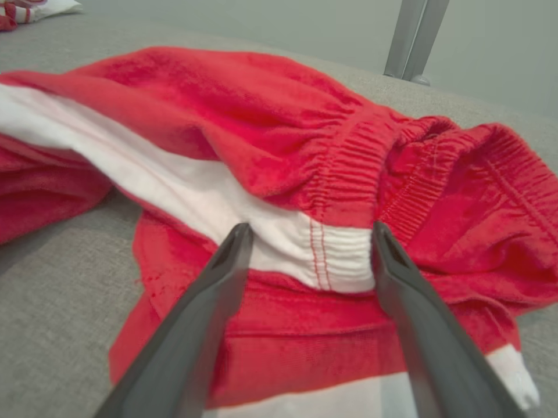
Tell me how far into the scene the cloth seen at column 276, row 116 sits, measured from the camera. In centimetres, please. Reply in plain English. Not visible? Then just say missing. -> The cloth seen at column 276, row 116 lies at roughly 11.3 centimetres from the camera.
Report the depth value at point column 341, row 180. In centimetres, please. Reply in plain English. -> As far as I can tell, point column 341, row 180 is 10.1 centimetres from the camera.
